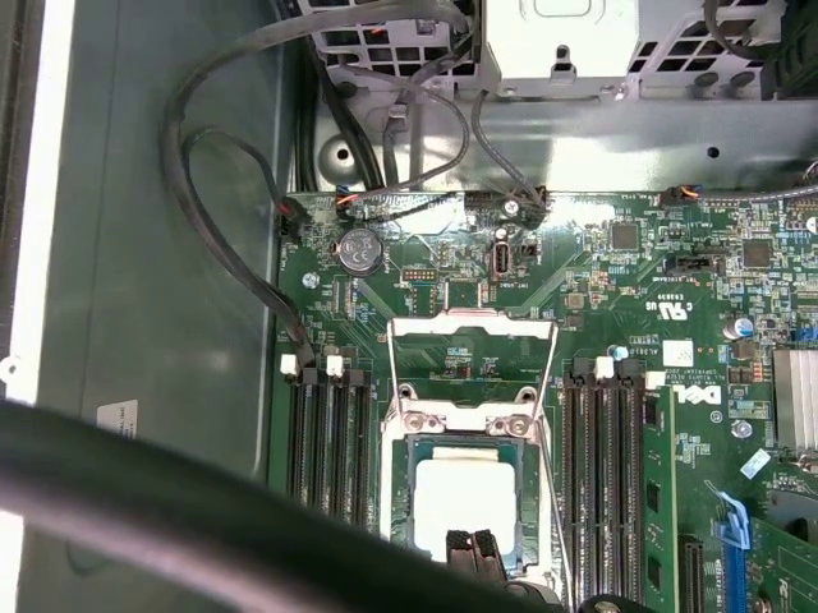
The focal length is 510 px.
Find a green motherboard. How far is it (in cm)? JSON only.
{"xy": [678, 305], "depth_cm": 22.7}
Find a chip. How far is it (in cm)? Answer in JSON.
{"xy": [623, 233], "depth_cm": 23.3}
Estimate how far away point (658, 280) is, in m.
0.229
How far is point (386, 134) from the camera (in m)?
0.260
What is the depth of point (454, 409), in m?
0.224
